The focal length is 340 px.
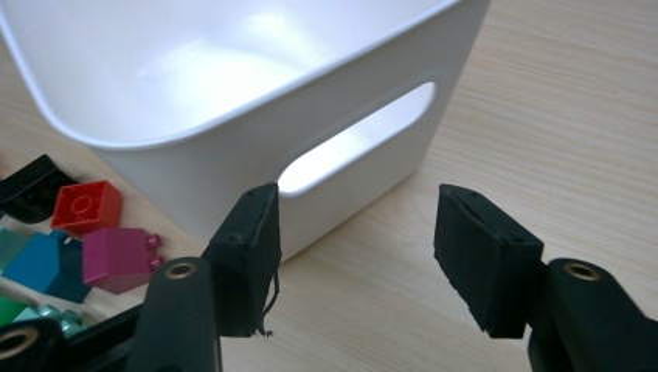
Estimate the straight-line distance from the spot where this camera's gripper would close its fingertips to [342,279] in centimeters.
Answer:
11.4

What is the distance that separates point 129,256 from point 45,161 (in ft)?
0.325

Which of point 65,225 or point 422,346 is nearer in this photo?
point 422,346

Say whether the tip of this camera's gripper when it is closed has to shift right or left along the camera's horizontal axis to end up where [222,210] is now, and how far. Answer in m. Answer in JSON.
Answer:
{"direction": "left", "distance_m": 0.045}

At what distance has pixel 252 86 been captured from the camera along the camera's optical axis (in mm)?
291

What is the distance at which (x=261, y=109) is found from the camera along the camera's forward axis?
0.268 ft

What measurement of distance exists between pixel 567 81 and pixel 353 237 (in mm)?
243

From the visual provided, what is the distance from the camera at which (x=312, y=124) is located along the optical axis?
100mm

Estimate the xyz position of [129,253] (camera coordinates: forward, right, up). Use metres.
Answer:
(0.204, -0.121, -0.041)

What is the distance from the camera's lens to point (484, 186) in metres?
0.243

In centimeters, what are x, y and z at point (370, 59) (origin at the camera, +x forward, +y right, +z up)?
(11.5, 1.4, 4.3)

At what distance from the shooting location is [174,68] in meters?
0.300

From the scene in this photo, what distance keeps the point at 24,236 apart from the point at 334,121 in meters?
0.236

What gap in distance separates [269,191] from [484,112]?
244 millimetres

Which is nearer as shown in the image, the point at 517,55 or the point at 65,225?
the point at 65,225

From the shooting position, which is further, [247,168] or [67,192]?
[67,192]

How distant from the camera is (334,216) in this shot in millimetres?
202

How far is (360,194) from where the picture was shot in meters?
0.201

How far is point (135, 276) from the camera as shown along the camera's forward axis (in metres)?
0.202

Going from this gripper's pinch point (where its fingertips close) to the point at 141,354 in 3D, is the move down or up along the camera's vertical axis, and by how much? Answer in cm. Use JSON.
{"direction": "down", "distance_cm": 1.8}

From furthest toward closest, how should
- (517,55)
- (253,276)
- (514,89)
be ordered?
1. (517,55)
2. (514,89)
3. (253,276)

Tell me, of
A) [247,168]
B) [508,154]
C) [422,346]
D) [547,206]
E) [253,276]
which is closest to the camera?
[253,276]

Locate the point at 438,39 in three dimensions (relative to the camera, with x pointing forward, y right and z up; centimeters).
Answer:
(13.2, 4.3, 5.8)

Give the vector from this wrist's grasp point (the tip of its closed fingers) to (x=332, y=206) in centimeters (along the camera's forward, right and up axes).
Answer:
(7.5, -0.6, -0.5)

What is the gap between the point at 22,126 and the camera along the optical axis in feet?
0.948

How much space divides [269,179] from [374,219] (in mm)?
132

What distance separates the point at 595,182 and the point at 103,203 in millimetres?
343
